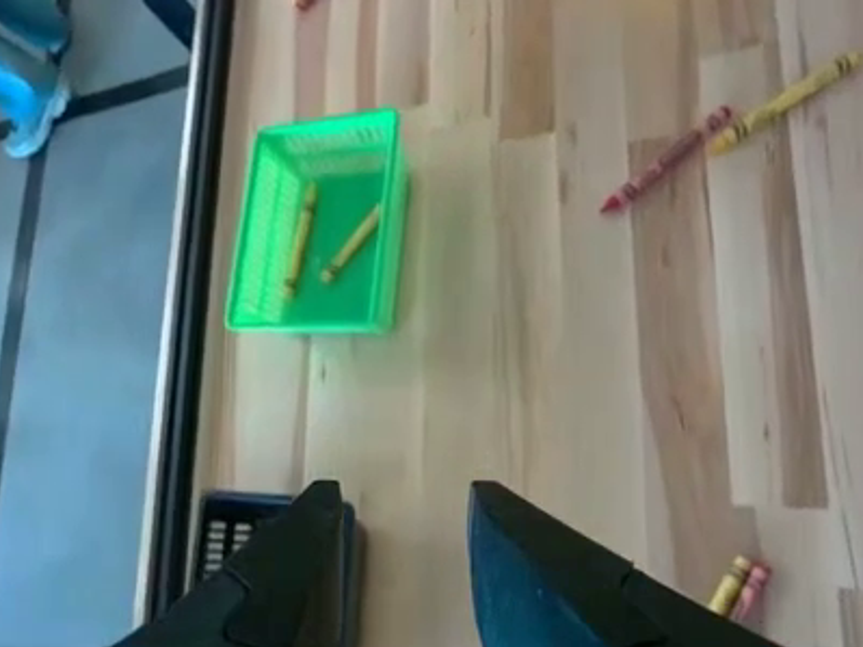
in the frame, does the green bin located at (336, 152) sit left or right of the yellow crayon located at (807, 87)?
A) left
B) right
A)
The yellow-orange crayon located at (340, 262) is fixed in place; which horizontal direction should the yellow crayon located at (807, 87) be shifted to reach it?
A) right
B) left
B)
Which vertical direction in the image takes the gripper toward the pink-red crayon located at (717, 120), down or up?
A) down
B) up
B)
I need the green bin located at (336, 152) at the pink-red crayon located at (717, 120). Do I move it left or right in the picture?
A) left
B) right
B)
